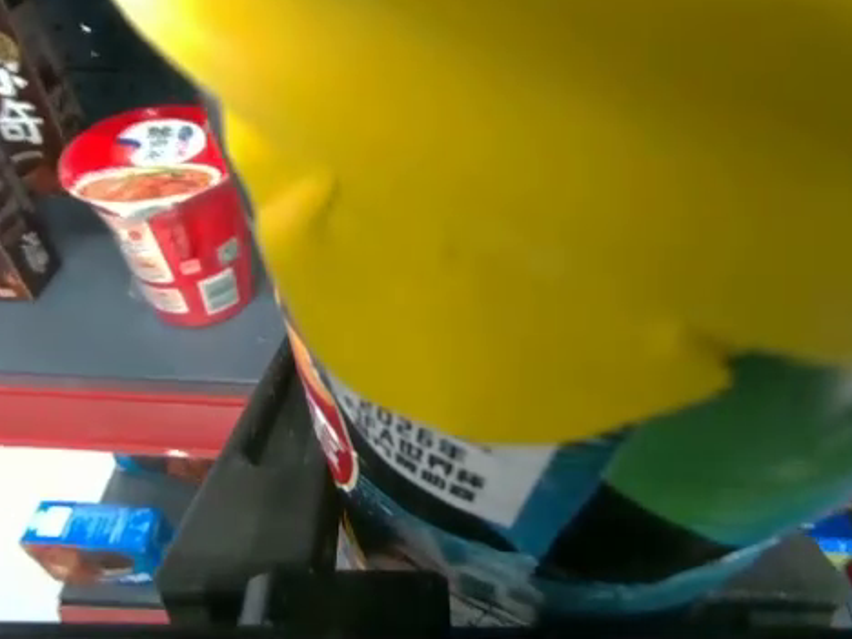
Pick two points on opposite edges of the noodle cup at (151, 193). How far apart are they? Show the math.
True size ≈ 12.8 cm
Edge pixels: (118, 116), (208, 323)
Size in the image = sqrt((208 - 118)^2 + (323 - 116)^2) = 226 px
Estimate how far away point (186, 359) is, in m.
0.353
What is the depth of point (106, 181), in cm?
29.7
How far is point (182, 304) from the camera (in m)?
0.349
